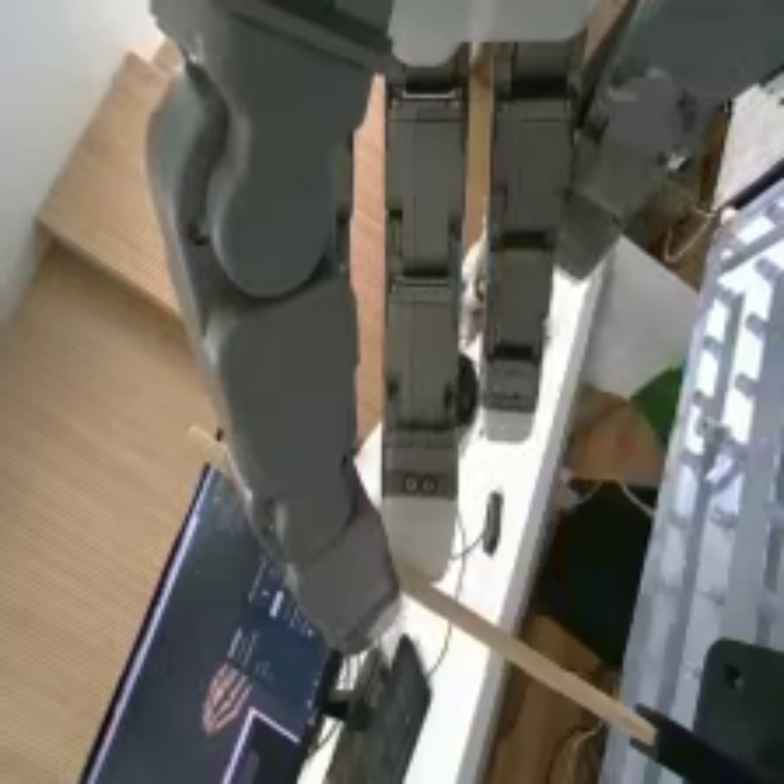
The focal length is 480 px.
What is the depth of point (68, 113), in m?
2.20
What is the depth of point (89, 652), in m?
2.20
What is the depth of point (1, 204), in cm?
203.7
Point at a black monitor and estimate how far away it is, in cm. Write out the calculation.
Pixel: (225, 680)
Edges: (146, 626), (328, 699)
Apparent size = sqrt((328 - 146)^2 + (699 - 626)^2) = 196 px
Actual size: about 32.2 cm
Distance = focal length * actual size / apparent size = 480 * 32.2 / 196 = 78.9 cm
